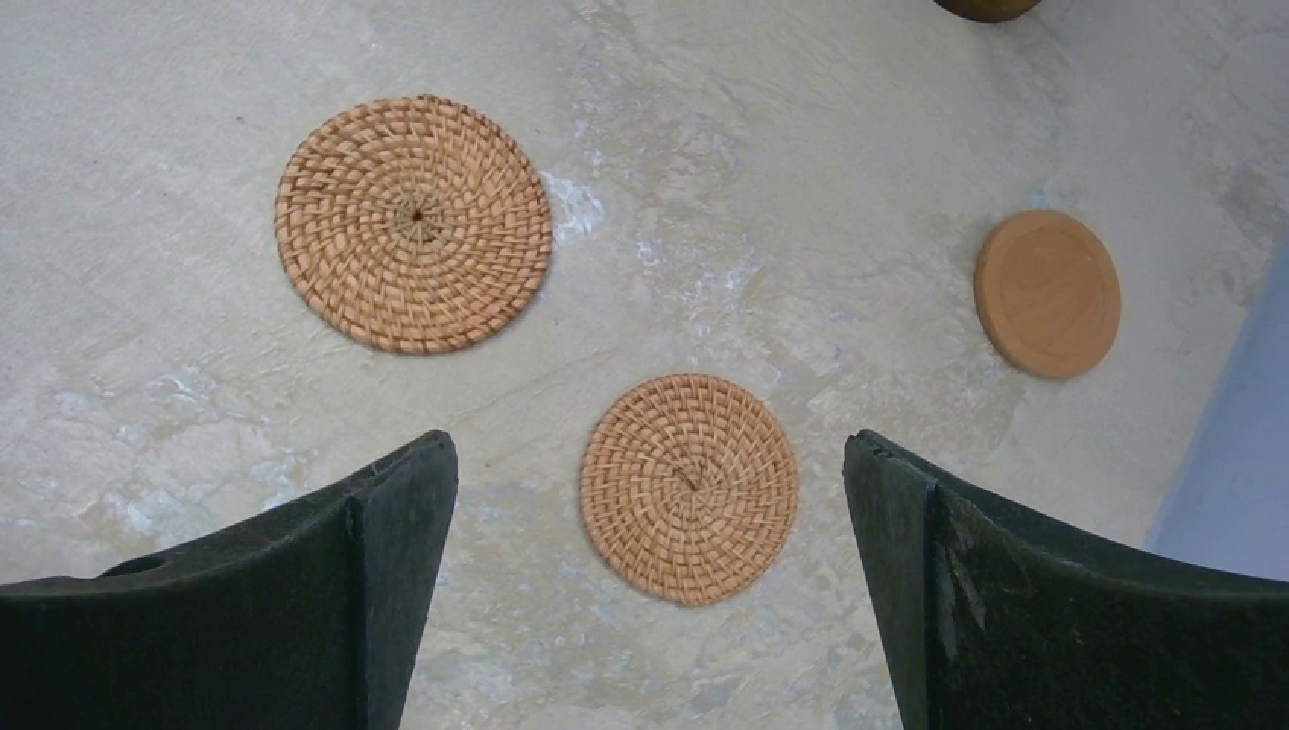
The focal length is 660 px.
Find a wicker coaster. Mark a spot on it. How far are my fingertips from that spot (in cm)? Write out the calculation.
Where the fingertips would meet: at (649, 443), depth ≈ 15.0 cm
Wicker coaster: at (414, 212), depth ≈ 26.8 cm
Ahead = object depth - fingertip depth = 26.8 - 15.0 = 11.8 cm
Right of the fingertips ≈ -9.7 cm
Down from the fingertips ≈ -8.2 cm
Total distance = √(ahead² + right² + down²) = √(11.8² + (-9.7)² + (-8.2)²) = 17.3 cm
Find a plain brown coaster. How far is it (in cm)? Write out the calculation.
Position in the image: (1045, 266)
Opposite edges: (1047, 210), (1047, 376)
Apparent size = 376 - 210 = 166 px
True size ≈ 8.8 cm
Distance = focal length × true size / apparent size = 660 × 8.8 / 166 = 35.0 cm
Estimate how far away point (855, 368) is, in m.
0.317
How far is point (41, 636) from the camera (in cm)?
5.0
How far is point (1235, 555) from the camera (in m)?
0.360
